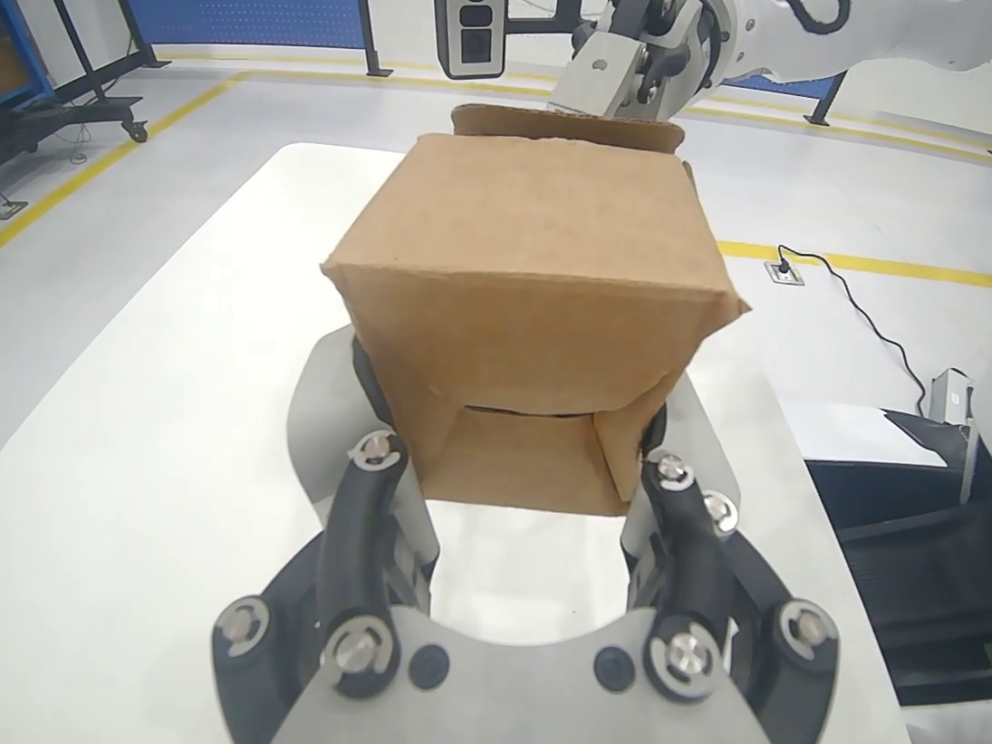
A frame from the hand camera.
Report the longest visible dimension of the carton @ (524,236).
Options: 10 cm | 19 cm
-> 10 cm
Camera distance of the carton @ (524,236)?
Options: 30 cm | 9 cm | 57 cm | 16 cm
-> 9 cm
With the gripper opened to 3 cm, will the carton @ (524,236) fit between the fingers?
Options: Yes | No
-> No
